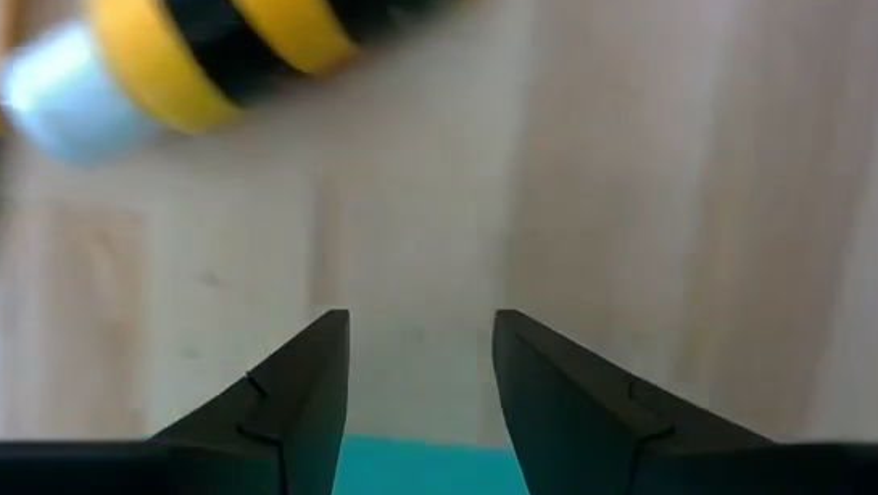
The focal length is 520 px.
**Sweeping across the picture rightward, which of the white cap at (68, 105) or the yellow-capped paint bottle at (218, 21) gets touched first? Answer in JSON.**
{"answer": "the white cap"}

**If the arm slides the yellow-capped paint bottle at (218, 21) to the left in the image, does that move it away from or toward the white cap at (68, 105)? Answer in JSON.**
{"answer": "toward"}

